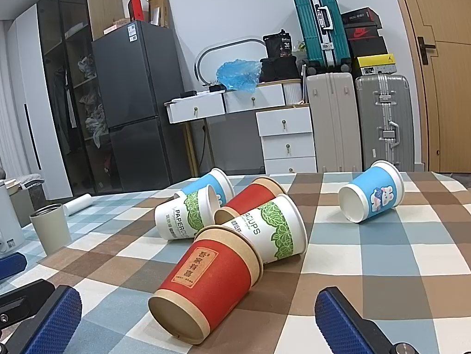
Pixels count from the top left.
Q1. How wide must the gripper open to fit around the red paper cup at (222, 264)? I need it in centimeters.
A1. The red paper cup at (222, 264): about 6 centimeters.

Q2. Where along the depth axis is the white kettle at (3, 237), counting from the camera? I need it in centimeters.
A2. Around 80 centimeters.

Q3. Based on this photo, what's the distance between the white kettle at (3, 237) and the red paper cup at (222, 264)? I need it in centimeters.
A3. approx 89 centimeters

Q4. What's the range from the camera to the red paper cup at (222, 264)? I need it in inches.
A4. Roughly 9 inches from the viewpoint.

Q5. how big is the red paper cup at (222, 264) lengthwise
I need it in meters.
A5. Around 0.11 meters, longest side.

